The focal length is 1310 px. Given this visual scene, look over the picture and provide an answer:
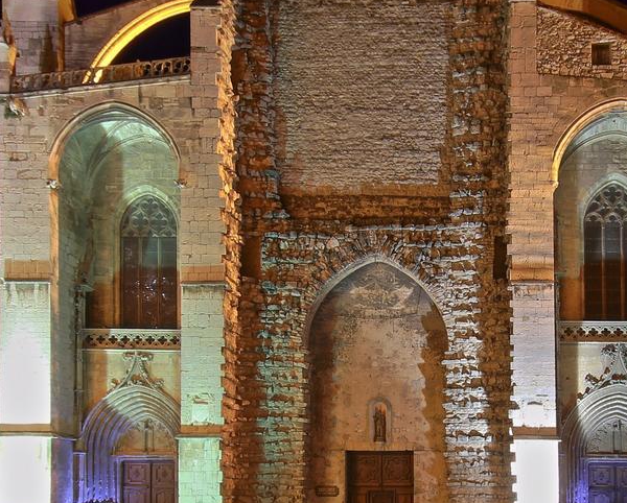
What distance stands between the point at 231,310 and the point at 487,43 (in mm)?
7795

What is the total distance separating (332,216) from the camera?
91.0ft

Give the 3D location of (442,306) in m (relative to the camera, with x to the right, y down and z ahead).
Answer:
(2.69, 1.15, 27.25)

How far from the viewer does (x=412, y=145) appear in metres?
27.8

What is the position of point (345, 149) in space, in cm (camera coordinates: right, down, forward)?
(68, -218, 2795)

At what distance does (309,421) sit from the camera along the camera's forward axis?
27.9 metres

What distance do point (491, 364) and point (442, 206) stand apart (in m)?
3.52

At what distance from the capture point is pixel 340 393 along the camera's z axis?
28178 millimetres

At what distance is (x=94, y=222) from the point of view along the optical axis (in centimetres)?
2906

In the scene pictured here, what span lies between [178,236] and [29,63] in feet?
17.0

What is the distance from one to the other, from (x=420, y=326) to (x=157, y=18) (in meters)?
9.38

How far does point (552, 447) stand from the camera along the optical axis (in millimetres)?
25090

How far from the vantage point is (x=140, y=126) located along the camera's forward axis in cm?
2825

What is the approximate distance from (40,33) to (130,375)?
25.7ft

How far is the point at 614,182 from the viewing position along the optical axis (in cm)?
2812

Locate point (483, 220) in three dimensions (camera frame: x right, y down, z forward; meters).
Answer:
(3.54, -0.64, 27.13)

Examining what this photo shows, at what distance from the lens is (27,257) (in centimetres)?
2681

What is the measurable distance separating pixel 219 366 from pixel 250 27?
24.2 ft
